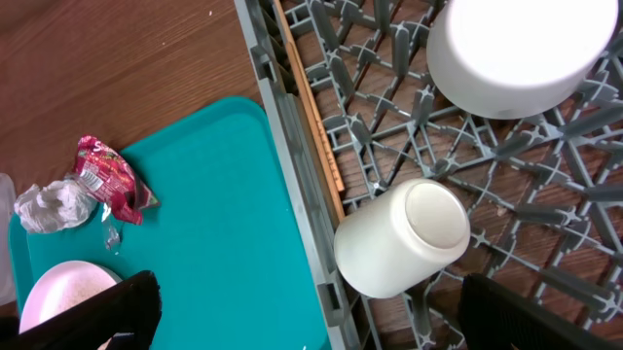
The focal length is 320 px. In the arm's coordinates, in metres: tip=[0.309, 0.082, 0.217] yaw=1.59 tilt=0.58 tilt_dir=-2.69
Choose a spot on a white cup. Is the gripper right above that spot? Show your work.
White cup: at (513, 49)
Where the gripper would land: (357, 241)
Offset right in the image ≈ 0.101 m
Offset up in the image ≈ 0.126 m
Image right, in the arm's axes = (cos(yaw), sin(yaw)) = (cos(1.59), sin(1.59)) = (-0.019, 1.000)
Image up, in the arm's axes = (-sin(yaw), cos(yaw)) = (-1.000, -0.019)
Move = offset right × image right + offset up × image up = 0.101 × (-0.019, 1.000) + 0.126 × (-1.000, -0.019) = (-0.128, 0.099) m
New position = tip + move = (0.309, 0.082) + (-0.128, 0.099) = (0.181, 0.181) m
Length of the move = √((-0.128)² + 0.099²) = 0.162 m
Lined up (within 0.02 m)? 0.162 ≥ 0.02, so no
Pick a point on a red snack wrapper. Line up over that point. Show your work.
Red snack wrapper: at (104, 174)
Where the gripper would land: (357, 241)
Offset right in the image ≈ -0.313 m
Offset up in the image ≈ 0.058 m
Image right, in the arm's axes = (cos(yaw), sin(yaw)) = (cos(1.59), sin(1.59)) = (-0.019, 1.000)
Image up, in the arm's axes = (-sin(yaw), cos(yaw)) = (-1.000, -0.019)
Move = offset right × image right + offset up × image up = -0.313 × (-0.019, 1.000) + 0.058 × (-1.000, -0.019) = (-0.052, -0.314) m
New position = tip + move = (0.309, 0.082) + (-0.052, -0.314) = (0.257, -0.232) m
Length of the move = √((-0.052)² + (-0.314)²) = 0.318 m
Lined up to begin with (within 0.02 m)? 0.318 ≥ 0.02, so no
